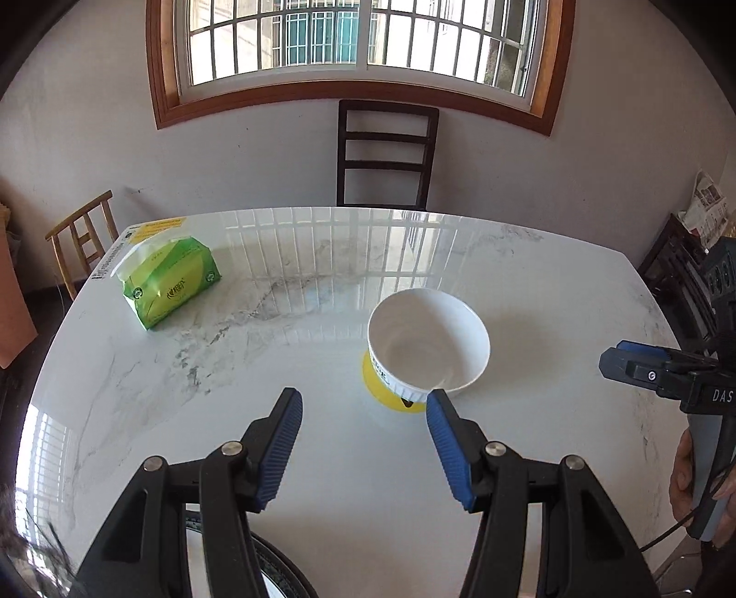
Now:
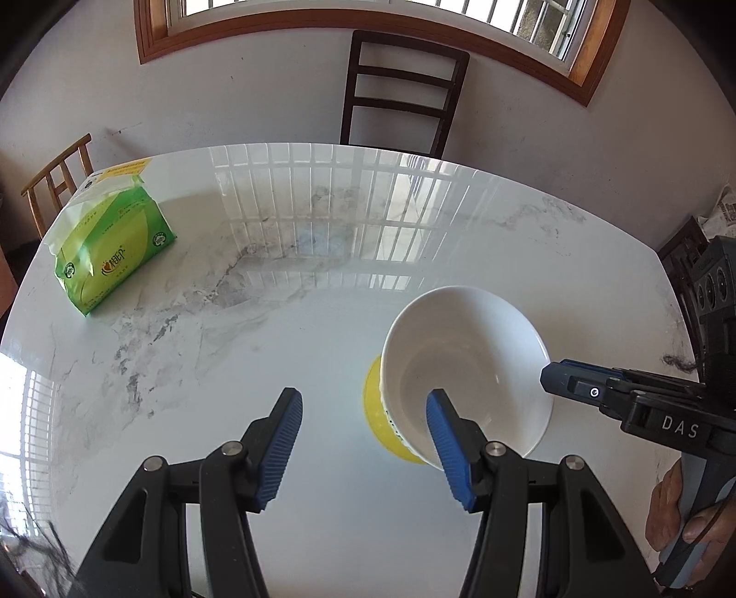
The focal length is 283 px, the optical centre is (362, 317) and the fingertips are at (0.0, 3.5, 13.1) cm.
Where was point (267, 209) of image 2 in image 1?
[287, 257]
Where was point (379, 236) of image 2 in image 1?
[376, 269]
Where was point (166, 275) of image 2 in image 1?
[216, 301]
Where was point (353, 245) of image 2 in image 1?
[352, 277]
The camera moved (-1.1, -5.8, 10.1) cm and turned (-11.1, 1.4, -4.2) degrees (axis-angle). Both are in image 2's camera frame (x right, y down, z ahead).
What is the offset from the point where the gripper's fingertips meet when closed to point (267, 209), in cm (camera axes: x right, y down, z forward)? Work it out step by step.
Match in image 1: (287, 257)
Lens distortion: too large to triangulate
Estimated depth ≈ 26.3 cm
Right of the camera ≈ -9.7 cm
Down from the camera ≈ -11.0 cm
Offset = (right, down, depth) − fingertips = (-9.7, -11.0, 26.3) − (0.0, 3.5, 13.1) = (-9.7, -14.5, 13.2) cm
Between the fingers? no
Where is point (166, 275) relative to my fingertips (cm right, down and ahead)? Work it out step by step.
Match in image 1: (216, 301)
Lens distortion: too large to triangulate
Estimated depth ≈ 21.6 cm
Right of the camera ≈ -18.4 cm
Down from the camera ≈ -3.9 cm
Offset = (right, down, depth) − fingertips = (-18.4, -3.9, 21.6) − (0.0, 3.5, 13.1) = (-18.4, -7.4, 8.5) cm
Between the fingers? no
